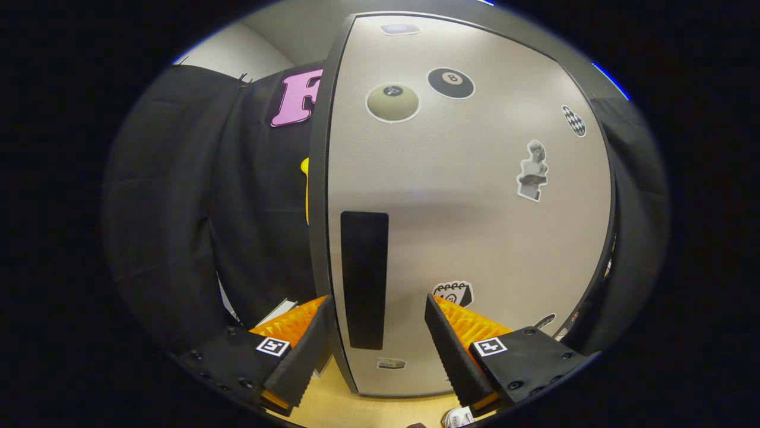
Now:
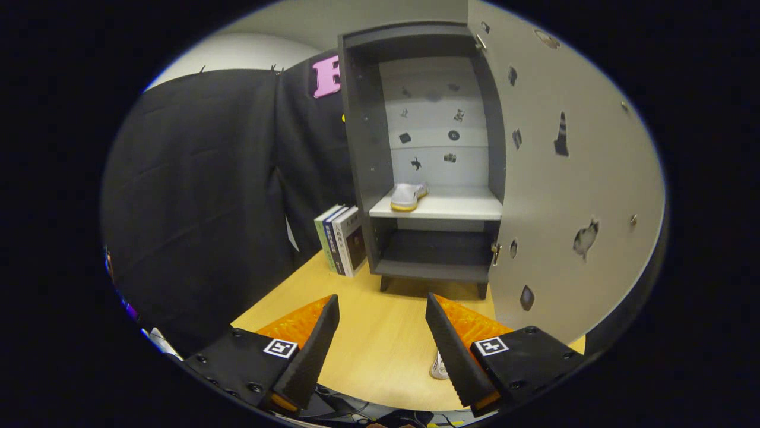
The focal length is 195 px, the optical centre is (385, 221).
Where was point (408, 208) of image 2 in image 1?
hidden
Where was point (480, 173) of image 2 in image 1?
hidden
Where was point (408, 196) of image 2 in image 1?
hidden
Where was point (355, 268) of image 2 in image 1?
hidden
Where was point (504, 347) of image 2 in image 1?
on the gripper
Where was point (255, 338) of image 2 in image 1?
on the gripper
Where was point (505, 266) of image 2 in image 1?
hidden
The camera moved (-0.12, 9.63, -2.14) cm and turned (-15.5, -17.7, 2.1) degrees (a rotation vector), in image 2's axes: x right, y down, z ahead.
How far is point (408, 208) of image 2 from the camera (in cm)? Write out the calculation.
In image 1: hidden, so can't triangulate
Estimated depth ≈ 47.7 cm
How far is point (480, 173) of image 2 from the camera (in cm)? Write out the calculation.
In image 1: hidden, so can't triangulate
Estimated depth ≈ 60.8 cm
